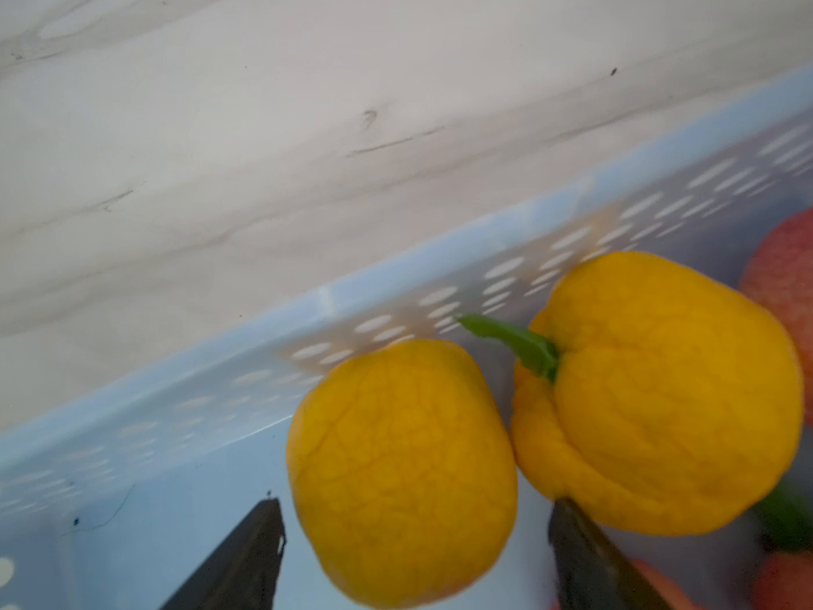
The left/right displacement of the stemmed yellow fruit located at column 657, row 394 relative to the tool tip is 5 centimetres right.
